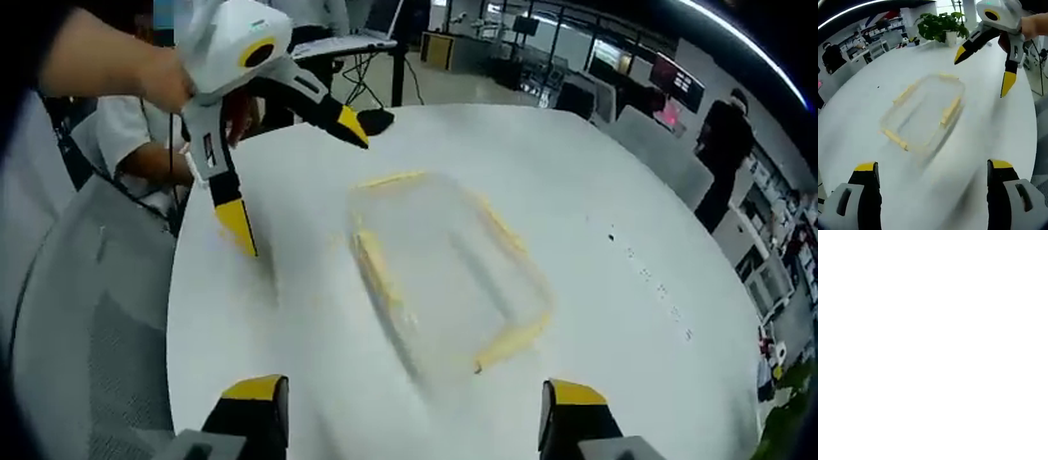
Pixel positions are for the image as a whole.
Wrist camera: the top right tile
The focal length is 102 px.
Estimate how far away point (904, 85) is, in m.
0.354
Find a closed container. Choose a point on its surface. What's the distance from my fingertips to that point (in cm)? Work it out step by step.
Where the fingertips would meet: pixel (931, 154), depth: about 12.4 cm
Closed container: pixel (921, 112), depth: about 26.3 cm
Ahead = object depth - fingertip depth = 26.3 - 12.4 = 13.9 cm
Right of the fingertips: about -2.9 cm
Down from the fingertips: about -5.7 cm
Straight-line distance = sqrt(ahead^2 + right^2 + down^2) = sqrt(13.9^2 + (-2.9)^2 + (-5.7)^2) = 15.3 cm
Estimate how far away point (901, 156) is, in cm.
20.1
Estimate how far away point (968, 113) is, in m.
0.239
